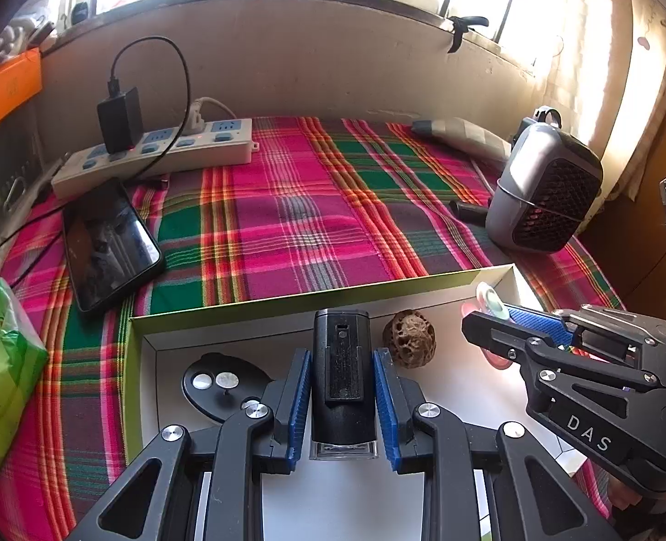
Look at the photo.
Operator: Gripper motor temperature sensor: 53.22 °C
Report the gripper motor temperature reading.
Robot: 53.22 °C
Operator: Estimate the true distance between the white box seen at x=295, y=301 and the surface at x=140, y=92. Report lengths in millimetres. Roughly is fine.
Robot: 409
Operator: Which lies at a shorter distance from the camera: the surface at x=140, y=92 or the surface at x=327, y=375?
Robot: surface at x=327, y=375
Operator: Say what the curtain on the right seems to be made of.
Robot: The curtain seems to be made of a light, thin fabric.
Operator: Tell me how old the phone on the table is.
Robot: I can't tell the phone's age from this photo.
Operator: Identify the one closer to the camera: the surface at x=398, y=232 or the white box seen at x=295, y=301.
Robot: white box seen at x=295, y=301
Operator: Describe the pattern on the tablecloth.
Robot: The tablecloth has a bright plaid pattern with pink, green, orange and yellow stripes.
